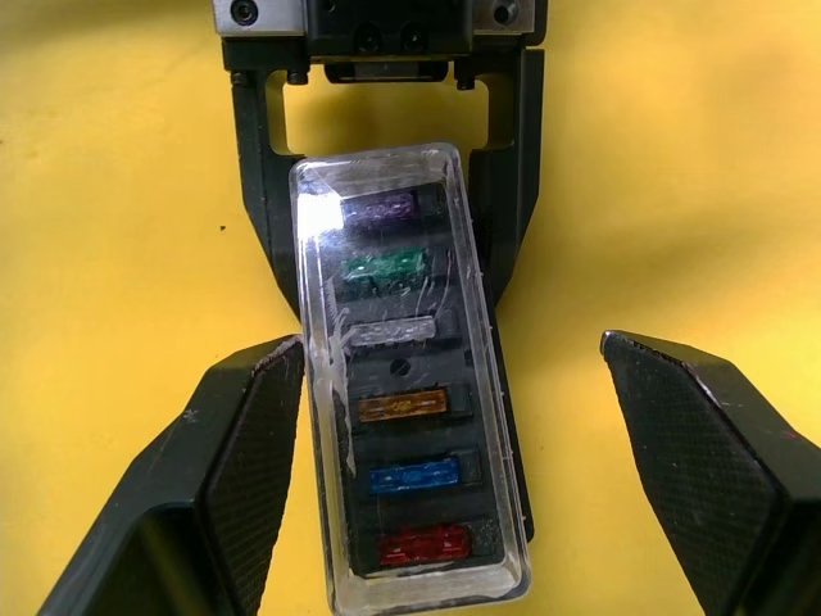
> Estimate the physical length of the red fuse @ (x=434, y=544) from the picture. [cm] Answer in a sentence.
From one end to the other, the red fuse @ (x=434, y=544) is roughly 2.0 centimetres.
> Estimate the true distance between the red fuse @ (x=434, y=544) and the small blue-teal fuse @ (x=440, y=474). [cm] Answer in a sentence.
The real-world distance between the red fuse @ (x=434, y=544) and the small blue-teal fuse @ (x=440, y=474) is approximately 1.5 centimetres.
